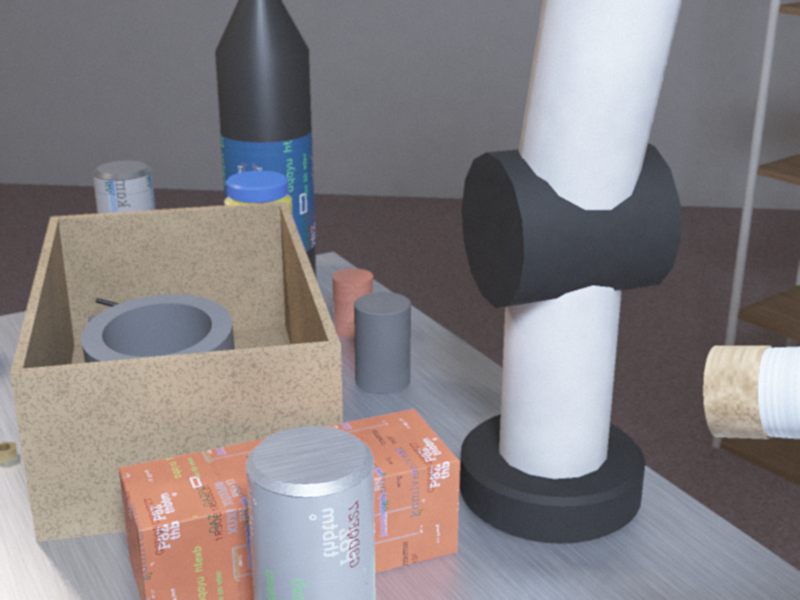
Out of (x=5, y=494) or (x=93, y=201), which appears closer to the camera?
(x=5, y=494)

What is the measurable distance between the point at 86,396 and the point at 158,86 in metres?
3.295

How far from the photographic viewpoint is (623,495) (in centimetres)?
68.8

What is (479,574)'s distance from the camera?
66.1 cm

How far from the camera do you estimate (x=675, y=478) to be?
2.148 metres

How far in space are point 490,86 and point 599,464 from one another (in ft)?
10.084

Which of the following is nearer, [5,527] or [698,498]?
[5,527]

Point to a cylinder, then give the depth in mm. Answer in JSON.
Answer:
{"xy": [382, 342], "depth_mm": 857}

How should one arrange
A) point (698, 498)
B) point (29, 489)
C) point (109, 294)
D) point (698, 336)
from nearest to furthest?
point (29, 489), point (109, 294), point (698, 498), point (698, 336)

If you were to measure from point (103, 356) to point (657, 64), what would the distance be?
0.402 m

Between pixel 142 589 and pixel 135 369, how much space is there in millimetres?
131

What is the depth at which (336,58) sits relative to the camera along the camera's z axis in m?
3.681

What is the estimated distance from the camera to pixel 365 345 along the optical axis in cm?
86.3

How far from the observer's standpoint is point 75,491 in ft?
2.242

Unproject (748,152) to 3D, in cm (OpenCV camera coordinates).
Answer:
(118.0, -50.0, 365.5)

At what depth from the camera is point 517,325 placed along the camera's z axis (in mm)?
671

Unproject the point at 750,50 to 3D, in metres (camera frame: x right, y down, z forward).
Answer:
(1.145, -0.815, 3.525)

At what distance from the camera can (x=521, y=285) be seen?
2.037ft
